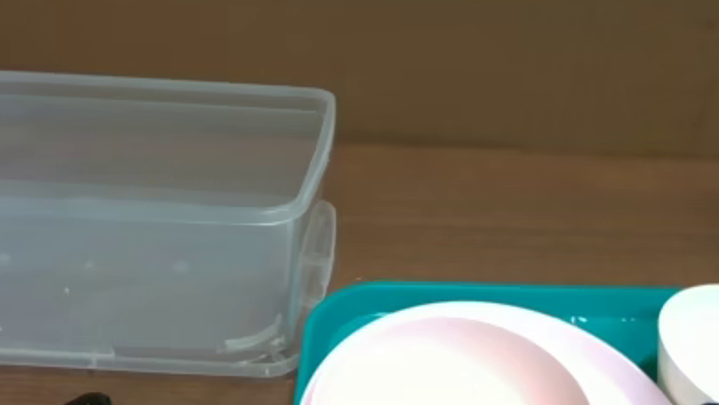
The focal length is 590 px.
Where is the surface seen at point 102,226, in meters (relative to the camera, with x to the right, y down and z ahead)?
(-0.120, 0.011, 0.286)

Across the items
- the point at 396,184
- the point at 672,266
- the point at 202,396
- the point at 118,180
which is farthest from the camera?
the point at 396,184

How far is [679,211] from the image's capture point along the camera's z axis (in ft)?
1.659

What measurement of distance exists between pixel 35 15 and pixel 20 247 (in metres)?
0.366

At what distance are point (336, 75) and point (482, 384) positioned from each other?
1.232 feet

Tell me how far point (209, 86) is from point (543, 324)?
282 mm

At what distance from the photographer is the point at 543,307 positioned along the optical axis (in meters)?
0.378

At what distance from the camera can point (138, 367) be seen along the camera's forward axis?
33.2cm

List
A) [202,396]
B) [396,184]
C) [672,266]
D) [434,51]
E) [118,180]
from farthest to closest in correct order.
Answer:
[434,51] > [396,184] > [118,180] > [672,266] > [202,396]

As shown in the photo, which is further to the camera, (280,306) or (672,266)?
(672,266)

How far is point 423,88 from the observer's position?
1.956ft

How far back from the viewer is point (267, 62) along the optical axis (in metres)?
0.592

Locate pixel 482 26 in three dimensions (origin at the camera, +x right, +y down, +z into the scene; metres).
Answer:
(0.119, -0.169, 0.564)

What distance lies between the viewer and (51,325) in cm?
33.9

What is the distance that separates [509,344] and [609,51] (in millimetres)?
387

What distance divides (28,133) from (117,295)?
8.13 inches

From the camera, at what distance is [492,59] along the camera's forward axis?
579 millimetres

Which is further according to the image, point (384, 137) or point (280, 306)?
point (384, 137)

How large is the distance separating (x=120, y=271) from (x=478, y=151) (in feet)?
1.298

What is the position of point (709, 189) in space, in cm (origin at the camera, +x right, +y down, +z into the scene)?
(34.0, -1.3, 54.7)

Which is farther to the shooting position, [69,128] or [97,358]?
[69,128]

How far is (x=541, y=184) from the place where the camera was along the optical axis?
544 millimetres

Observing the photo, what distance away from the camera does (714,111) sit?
1.948 ft
